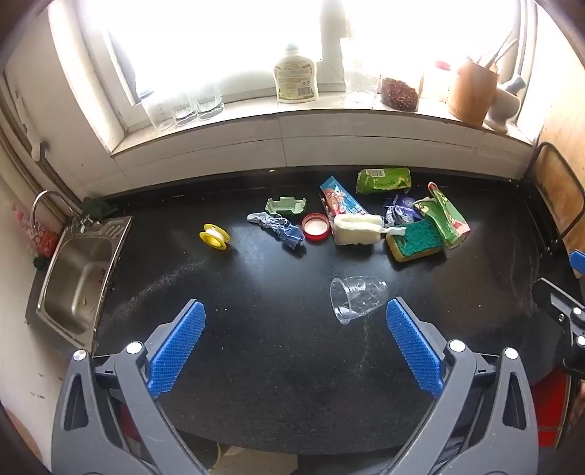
Query: hey which is further back, pixel column 167, row 138 or pixel column 398, row 411
Result: pixel column 167, row 138
Query: counter visible? (yes/no)
Result: yes
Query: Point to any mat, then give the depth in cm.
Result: no mat in view
